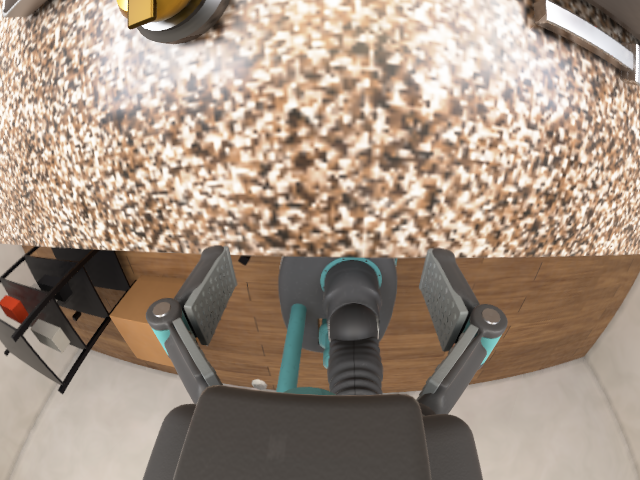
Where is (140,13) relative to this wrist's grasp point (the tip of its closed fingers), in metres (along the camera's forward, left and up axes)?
(-0.064, 0.080, 0.110)

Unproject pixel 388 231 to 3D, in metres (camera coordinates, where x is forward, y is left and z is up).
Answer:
(0.168, -0.042, 0.005)

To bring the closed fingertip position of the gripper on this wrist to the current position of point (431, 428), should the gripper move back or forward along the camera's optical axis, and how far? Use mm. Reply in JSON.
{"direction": "back", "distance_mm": 92}

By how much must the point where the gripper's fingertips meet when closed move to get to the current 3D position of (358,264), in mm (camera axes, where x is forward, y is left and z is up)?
(589, -98, -51)

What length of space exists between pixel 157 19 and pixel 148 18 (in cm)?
1.5

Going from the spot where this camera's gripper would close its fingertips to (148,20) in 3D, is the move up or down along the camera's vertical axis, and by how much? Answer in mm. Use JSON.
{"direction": "up", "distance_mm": 106}

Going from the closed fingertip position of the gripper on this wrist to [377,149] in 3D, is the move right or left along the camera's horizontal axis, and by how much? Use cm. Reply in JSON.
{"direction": "right", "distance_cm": 2.8}

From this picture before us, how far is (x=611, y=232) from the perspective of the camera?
0.153 m

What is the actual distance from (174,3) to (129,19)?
0.84 inches

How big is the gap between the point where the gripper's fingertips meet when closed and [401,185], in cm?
6.4

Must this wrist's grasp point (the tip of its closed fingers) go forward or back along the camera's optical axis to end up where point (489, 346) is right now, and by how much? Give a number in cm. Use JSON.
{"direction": "back", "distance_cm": 5.3}

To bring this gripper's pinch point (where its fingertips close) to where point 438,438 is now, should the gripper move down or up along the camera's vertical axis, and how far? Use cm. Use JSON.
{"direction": "down", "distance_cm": 2.6}

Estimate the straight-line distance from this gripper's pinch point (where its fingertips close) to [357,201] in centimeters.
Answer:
4.7

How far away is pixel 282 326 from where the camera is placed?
1.534m

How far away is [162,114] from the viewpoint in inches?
5.33

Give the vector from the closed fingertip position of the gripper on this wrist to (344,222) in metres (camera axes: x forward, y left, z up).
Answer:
(0.031, -0.011, 0.024)

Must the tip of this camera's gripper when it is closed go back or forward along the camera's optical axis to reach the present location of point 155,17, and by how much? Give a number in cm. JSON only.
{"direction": "back", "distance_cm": 6.0}

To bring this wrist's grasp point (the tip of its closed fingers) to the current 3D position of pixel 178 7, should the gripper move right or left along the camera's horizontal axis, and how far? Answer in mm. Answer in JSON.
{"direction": "left", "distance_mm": 69}

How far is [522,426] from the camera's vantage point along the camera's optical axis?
1.415 m

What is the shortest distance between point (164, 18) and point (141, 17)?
0.017 meters
